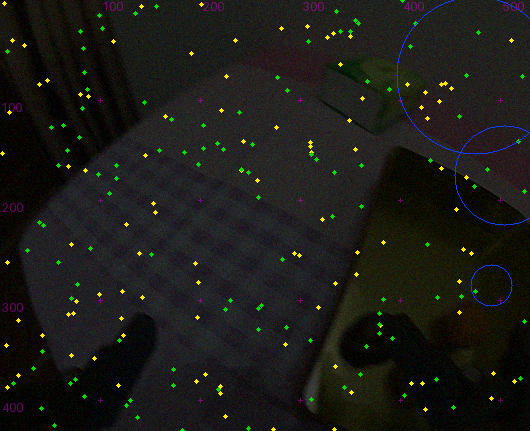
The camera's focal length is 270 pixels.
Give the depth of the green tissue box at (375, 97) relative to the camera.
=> The camera is 28.4cm from the green tissue box at (375, 97).
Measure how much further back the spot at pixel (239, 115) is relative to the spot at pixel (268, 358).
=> The spot at pixel (239, 115) is farther by 16.2cm.
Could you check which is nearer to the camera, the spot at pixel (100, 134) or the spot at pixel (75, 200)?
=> The spot at pixel (75, 200) is closest.
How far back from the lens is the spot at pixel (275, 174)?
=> The camera is 26.8cm from the spot at pixel (275, 174).
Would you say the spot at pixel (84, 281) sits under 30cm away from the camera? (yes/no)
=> yes
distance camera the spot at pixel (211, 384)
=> The camera is 15.7cm from the spot at pixel (211, 384).
